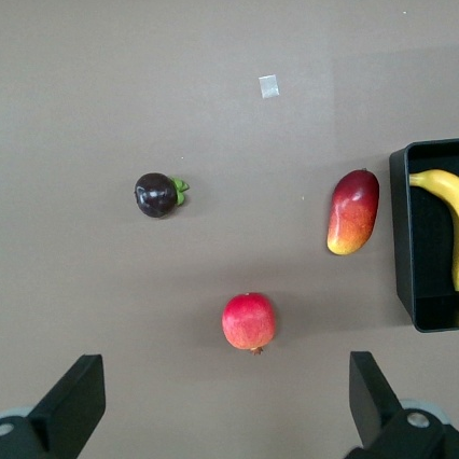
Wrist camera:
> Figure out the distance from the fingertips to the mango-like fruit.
43 centimetres
